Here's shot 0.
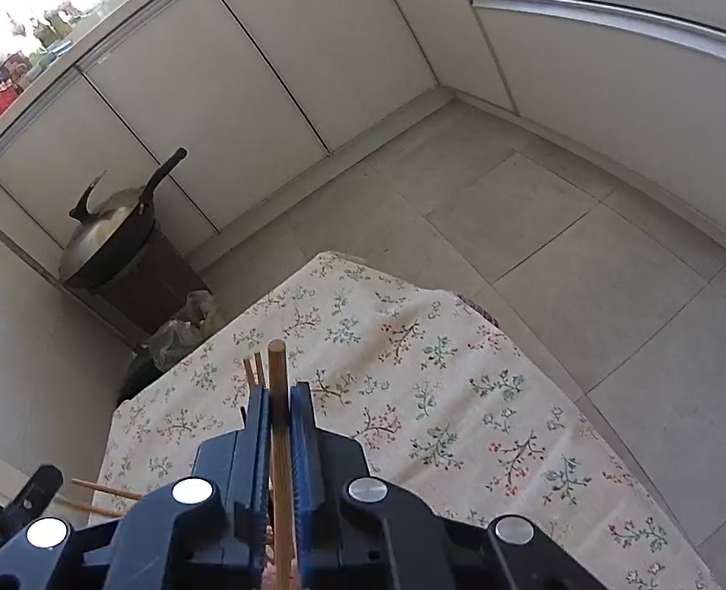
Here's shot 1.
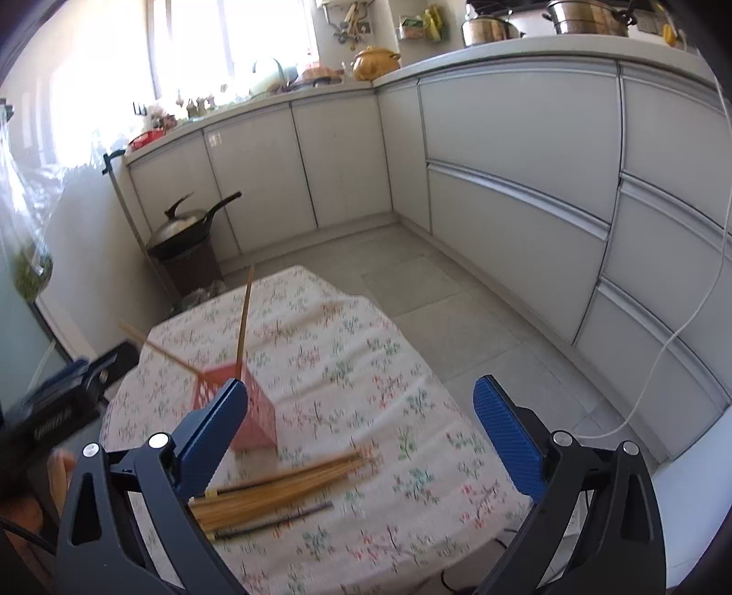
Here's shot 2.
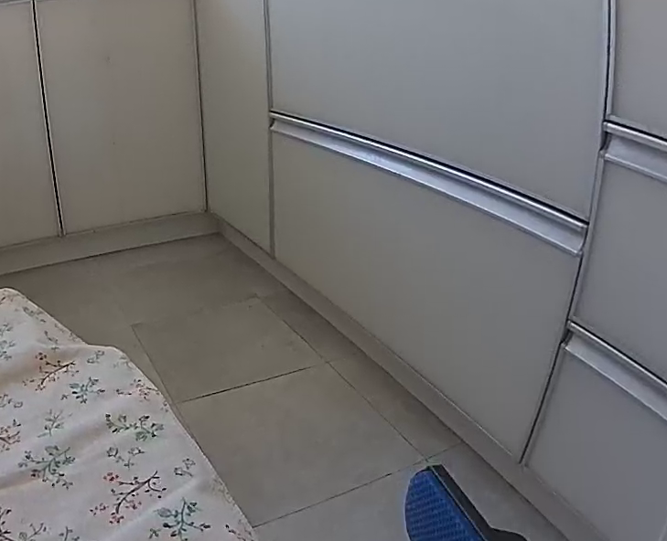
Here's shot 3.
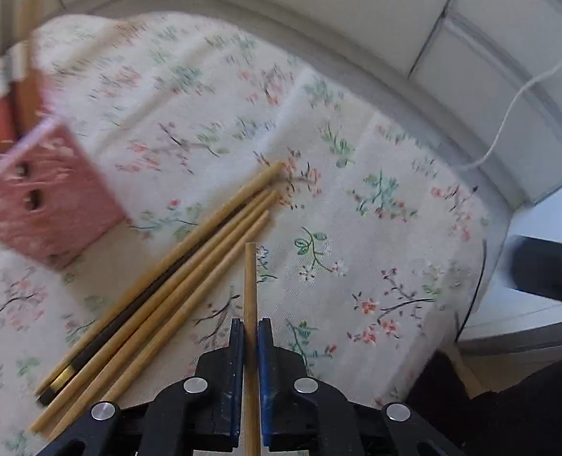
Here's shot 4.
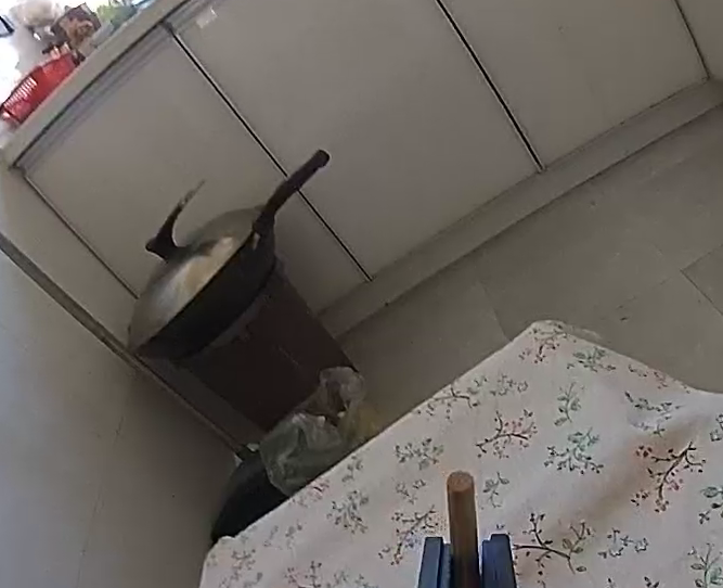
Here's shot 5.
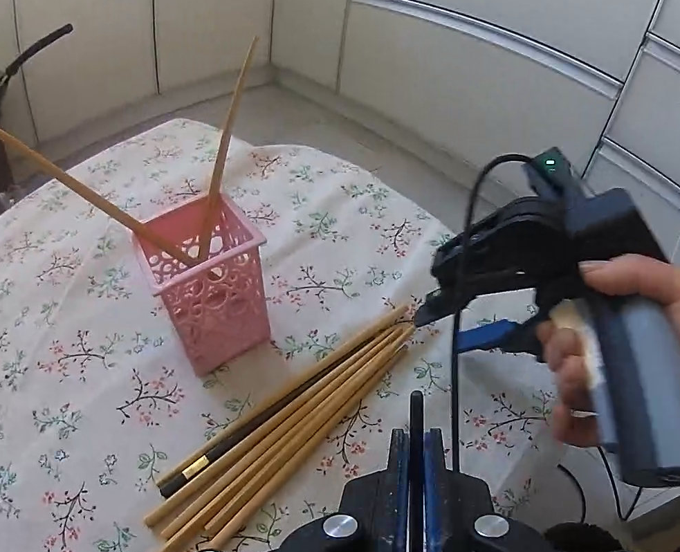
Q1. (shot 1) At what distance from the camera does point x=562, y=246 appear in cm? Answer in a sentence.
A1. That's 50.9 centimeters.

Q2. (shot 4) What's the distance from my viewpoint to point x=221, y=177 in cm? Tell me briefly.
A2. Roughly 121.7 centimeters from the viewpoint.

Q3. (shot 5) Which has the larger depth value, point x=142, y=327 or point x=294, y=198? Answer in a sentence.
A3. It's point x=294, y=198.

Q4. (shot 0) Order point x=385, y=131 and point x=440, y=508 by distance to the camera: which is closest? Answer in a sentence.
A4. I'd say point x=440, y=508.

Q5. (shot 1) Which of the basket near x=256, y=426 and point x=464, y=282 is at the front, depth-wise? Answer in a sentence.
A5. The closer one is the basket near x=256, y=426.

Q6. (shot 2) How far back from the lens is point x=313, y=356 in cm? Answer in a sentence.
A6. That's 105.2 centimeters.

